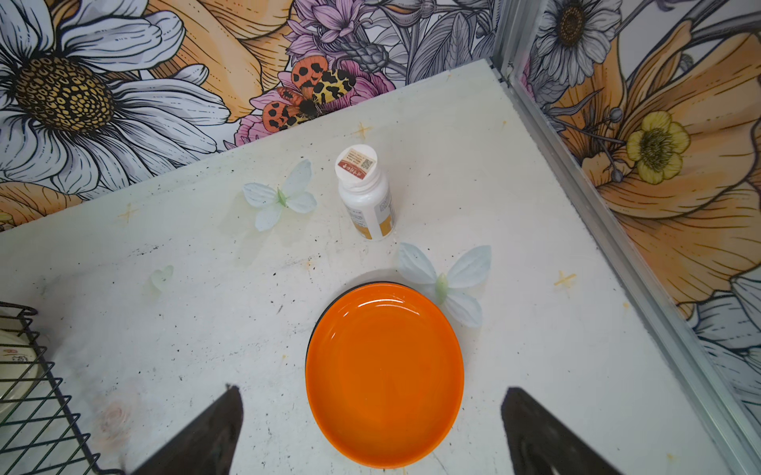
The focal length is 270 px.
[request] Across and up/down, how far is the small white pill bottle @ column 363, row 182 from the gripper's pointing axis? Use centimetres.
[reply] 0.6 to the left and 3.4 up
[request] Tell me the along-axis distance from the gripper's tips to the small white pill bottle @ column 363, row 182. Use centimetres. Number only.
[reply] 16.9
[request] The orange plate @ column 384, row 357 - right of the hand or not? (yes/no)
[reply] Yes.
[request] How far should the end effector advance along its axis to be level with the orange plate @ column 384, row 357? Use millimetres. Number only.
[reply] 137
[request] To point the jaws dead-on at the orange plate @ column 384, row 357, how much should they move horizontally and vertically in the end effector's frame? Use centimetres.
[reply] 1.5 to the right and 12.6 down
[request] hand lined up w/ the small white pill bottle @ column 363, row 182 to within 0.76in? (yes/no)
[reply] No.
